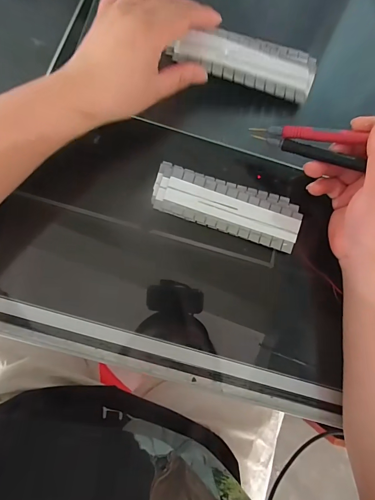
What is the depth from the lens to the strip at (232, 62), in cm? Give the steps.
Edge pixels: (174, 42), (310, 88)
Actual size across the line of sight: about 13.2 cm
Size in pixels = sqrt((310 - 174)^2 + (88 - 42)^2) = 144 px
Focal length: about 330 px
Depth = focal length * actual size / size in pixels = 330 * 13.2 / 144 = 30.2 cm
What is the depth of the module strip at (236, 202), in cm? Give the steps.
Edge pixels: (155, 181), (300, 229)
Actual size across the line of sight: about 14.0 cm
Size in pixels = sqrt((300 - 155)^2 + (229 - 181)^2) = 153 px
Depth = focal length * actual size / size in pixels = 330 * 14.0 / 153 = 30.2 cm
